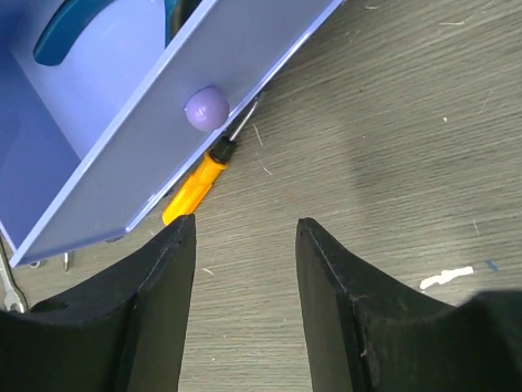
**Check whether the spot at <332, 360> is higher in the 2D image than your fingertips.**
No

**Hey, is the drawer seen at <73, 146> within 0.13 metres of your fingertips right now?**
No

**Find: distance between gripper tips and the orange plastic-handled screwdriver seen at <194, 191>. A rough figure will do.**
0.17 metres

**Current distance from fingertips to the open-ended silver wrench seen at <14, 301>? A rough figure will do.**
0.42 metres

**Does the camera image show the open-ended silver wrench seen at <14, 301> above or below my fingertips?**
Below

